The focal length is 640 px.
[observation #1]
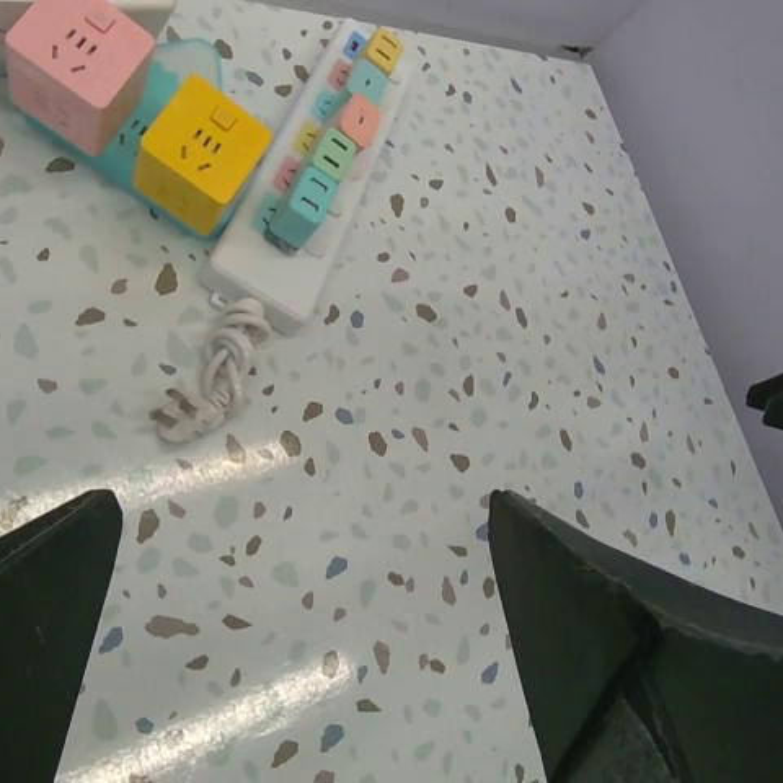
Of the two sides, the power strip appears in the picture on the left.
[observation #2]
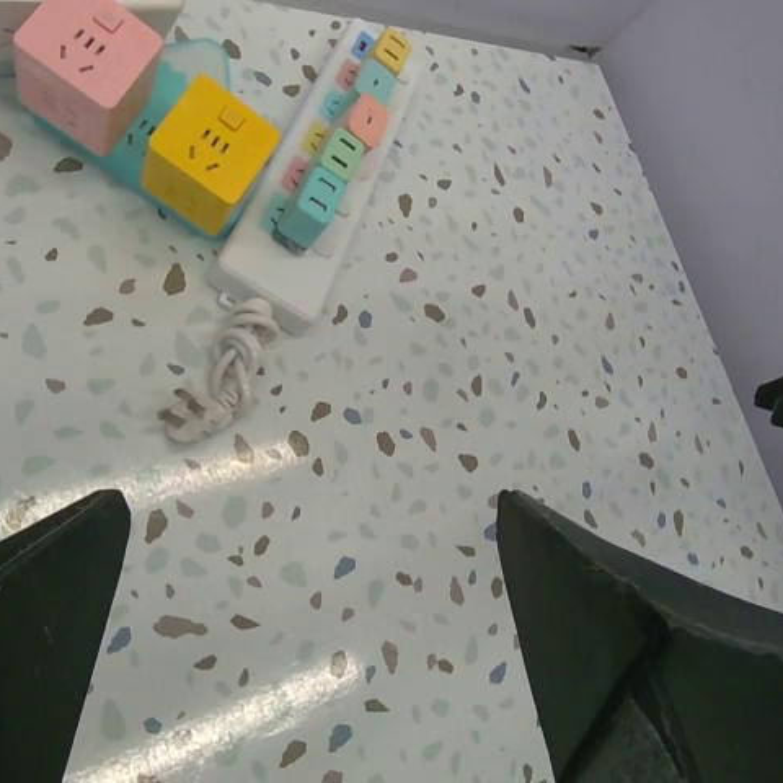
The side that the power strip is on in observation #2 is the left.
